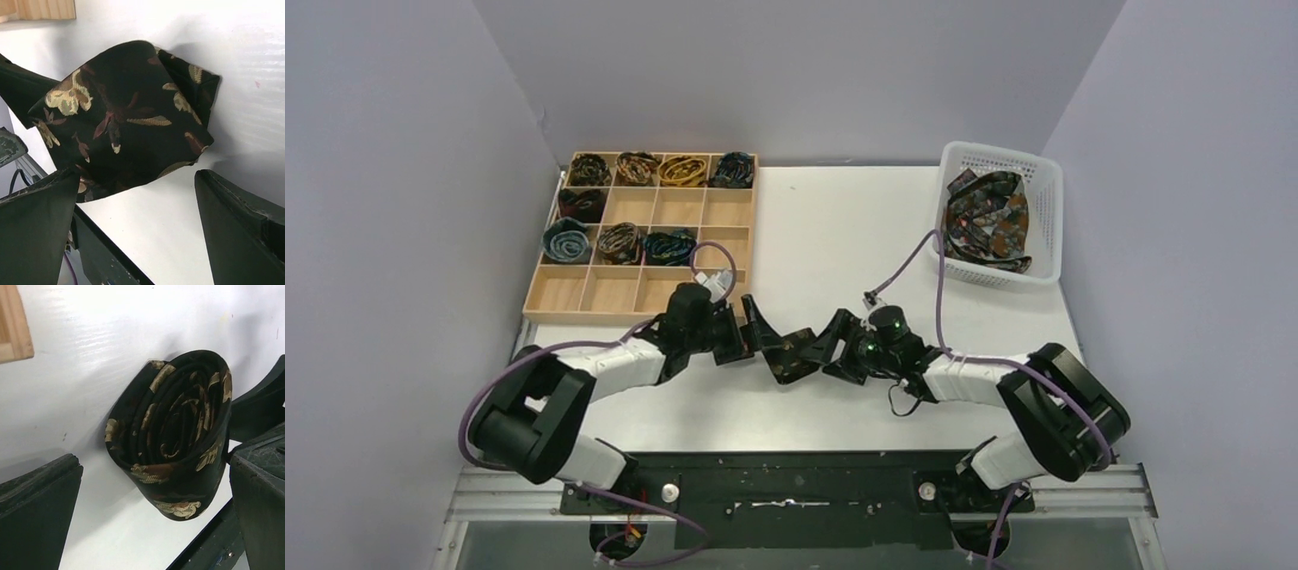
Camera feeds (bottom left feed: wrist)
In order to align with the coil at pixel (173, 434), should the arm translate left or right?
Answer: right
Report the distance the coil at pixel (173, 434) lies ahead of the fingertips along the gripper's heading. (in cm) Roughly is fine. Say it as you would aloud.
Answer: four centimetres
